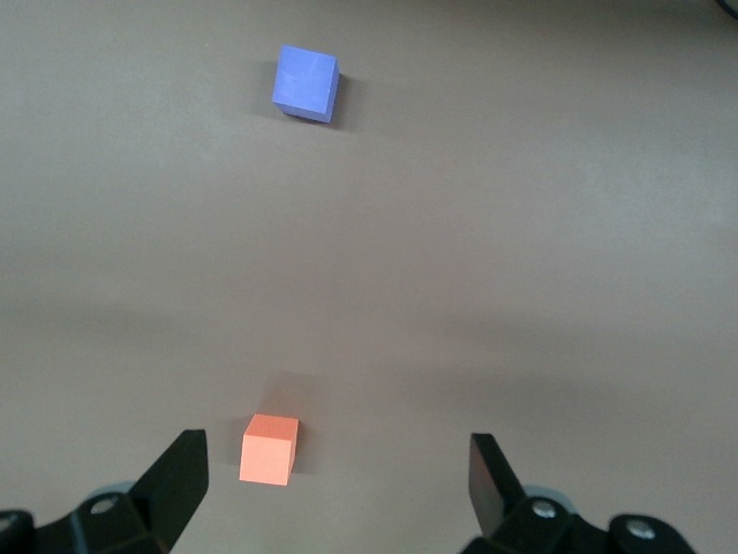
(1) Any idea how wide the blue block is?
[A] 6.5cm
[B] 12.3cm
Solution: [A] 6.5cm
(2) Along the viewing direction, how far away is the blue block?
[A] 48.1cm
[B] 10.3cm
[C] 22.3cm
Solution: [A] 48.1cm
